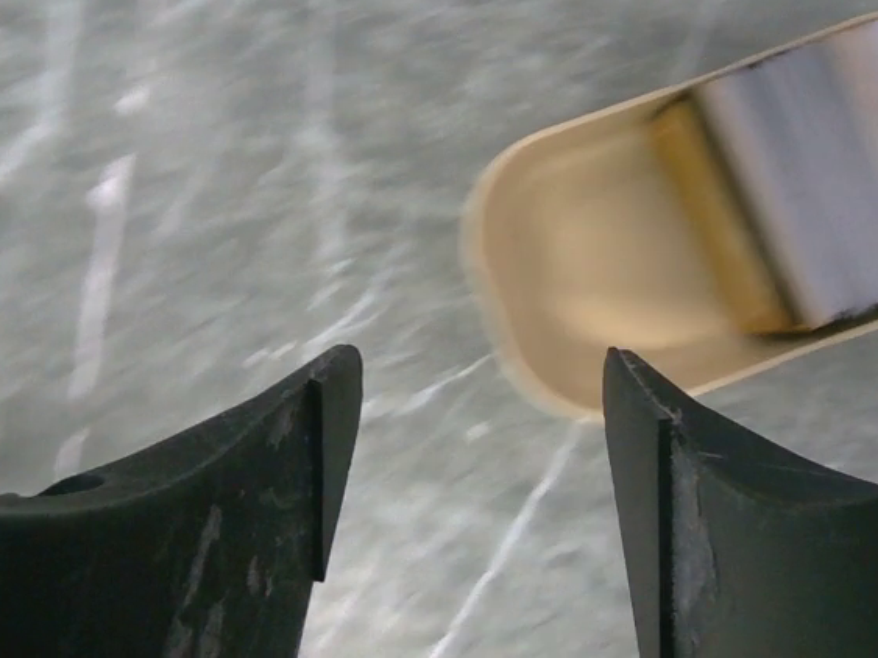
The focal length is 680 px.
is the gripper right of the tray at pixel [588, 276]
True or false? Answer: False.
how far do the fingers have to go forward to get to the tray
[millimeters] Answer: 91 millimeters more.
